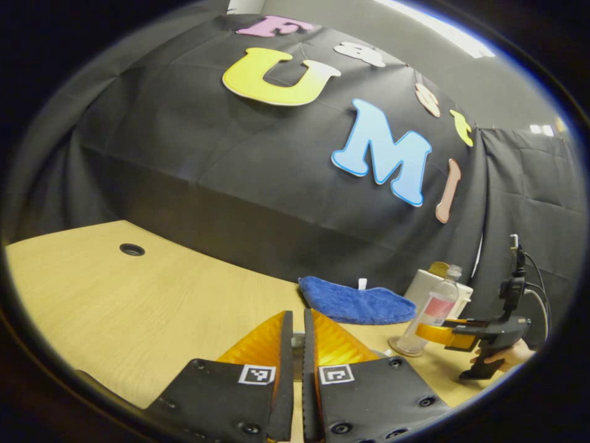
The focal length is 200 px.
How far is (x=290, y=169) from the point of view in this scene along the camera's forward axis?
0.504 m

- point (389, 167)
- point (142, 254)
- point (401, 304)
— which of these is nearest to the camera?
point (142, 254)

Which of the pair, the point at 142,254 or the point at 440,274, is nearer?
the point at 142,254

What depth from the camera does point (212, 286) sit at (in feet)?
1.089

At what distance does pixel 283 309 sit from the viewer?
1.130ft

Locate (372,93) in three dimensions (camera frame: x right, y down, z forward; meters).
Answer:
(0.287, -0.552, 0.549)

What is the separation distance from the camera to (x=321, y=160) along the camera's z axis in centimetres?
52.1

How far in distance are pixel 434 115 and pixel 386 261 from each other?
806 mm

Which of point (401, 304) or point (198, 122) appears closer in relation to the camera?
point (198, 122)

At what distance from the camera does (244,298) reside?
0.336 meters

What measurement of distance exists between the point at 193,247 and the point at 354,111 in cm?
68.1

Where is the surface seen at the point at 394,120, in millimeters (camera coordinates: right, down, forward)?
(362, -428, 568)

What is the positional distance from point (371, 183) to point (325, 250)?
26.9 cm

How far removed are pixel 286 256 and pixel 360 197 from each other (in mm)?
288

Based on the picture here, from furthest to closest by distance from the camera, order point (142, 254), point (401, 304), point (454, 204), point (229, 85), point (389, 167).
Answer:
point (454, 204) → point (389, 167) → point (401, 304) → point (229, 85) → point (142, 254)

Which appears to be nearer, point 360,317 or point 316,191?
point 360,317

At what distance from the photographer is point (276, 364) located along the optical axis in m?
0.066

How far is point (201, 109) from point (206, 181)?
0.236 metres

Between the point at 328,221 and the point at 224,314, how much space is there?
1.248 feet

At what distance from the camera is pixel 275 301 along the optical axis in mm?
368

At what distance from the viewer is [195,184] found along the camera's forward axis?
17.56 inches

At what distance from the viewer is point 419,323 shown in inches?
10.08

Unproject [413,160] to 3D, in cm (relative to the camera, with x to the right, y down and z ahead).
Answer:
(42.9, -25.7, 58.8)
